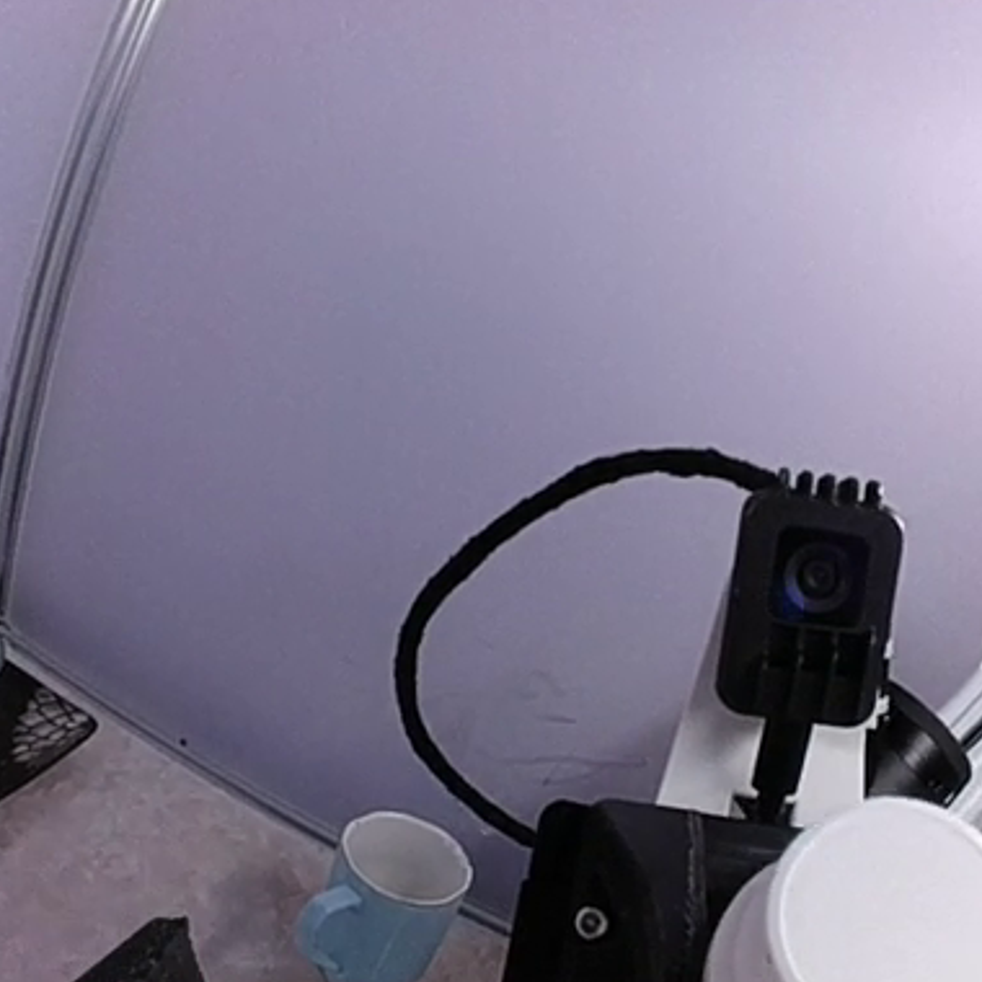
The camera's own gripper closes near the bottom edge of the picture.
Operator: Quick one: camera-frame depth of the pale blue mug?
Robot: ~0.480 m.
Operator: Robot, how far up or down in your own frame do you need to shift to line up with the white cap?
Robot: Up 0.017 m.
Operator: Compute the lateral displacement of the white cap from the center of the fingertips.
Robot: Right 0.028 m.
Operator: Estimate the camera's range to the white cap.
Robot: ~0.079 m.
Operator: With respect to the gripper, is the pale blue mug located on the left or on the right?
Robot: Left.
